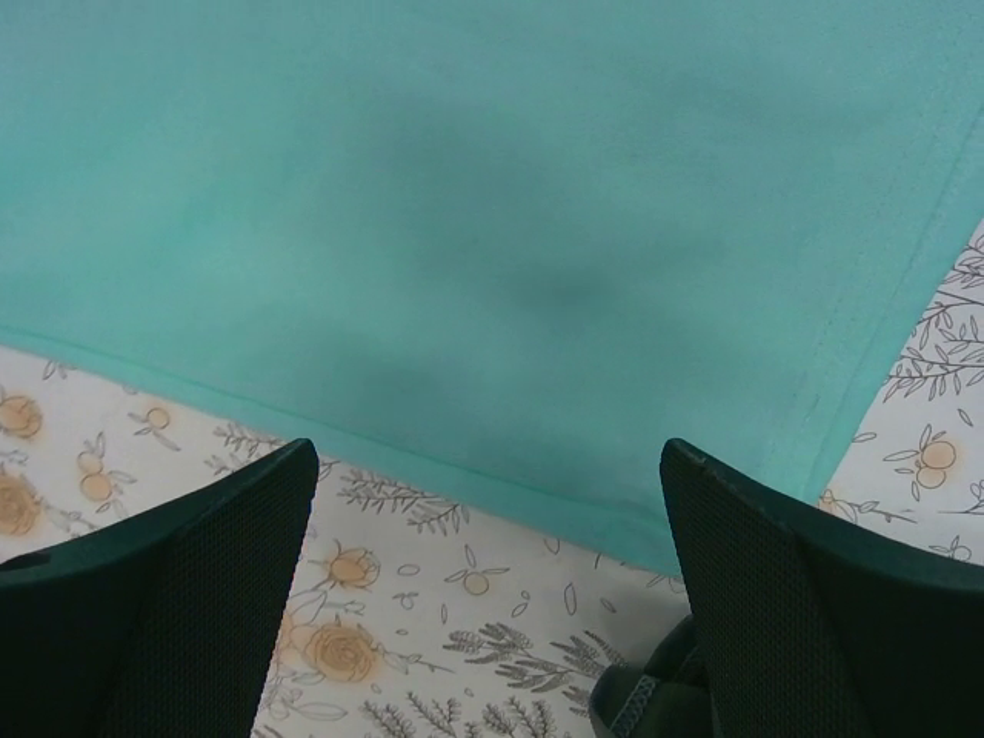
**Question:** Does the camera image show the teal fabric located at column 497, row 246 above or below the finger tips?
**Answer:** above

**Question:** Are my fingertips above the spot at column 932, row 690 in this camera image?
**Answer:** yes

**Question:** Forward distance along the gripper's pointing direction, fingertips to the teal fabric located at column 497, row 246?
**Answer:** 73mm

